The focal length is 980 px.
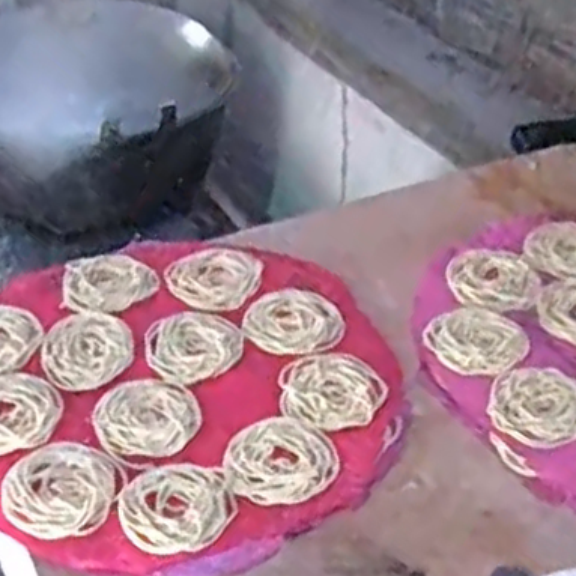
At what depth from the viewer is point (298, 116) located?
173.5cm

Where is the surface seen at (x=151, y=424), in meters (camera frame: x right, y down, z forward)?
(-0.098, 0.098, 0.691)

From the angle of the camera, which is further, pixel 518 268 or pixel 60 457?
pixel 518 268

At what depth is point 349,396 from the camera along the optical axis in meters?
0.714

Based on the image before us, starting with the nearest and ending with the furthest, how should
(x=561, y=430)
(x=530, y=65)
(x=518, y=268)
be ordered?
(x=561, y=430)
(x=518, y=268)
(x=530, y=65)

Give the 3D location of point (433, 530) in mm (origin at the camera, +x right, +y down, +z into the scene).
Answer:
(96, 160, 633)

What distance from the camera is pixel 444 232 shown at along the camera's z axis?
2.924 feet

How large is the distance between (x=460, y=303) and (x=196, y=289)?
0.217 m

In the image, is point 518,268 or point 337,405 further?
point 518,268

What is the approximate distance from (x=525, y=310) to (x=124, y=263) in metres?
0.333

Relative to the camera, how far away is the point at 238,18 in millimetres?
1791

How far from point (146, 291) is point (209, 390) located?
132 millimetres

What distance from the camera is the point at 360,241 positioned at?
0.893 meters

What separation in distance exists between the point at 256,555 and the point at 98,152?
890mm

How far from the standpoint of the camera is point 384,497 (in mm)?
656

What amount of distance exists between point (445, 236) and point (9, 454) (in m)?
0.429

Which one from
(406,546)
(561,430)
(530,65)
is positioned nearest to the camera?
(406,546)

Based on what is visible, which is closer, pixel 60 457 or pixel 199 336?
pixel 60 457

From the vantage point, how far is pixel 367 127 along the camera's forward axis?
1469 millimetres

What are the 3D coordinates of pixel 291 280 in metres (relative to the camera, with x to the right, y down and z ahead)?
(0.002, -0.005, 0.832)

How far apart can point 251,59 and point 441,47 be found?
17.85 inches

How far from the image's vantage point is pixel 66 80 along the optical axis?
146.9 centimetres

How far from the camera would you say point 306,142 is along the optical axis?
1.735 meters
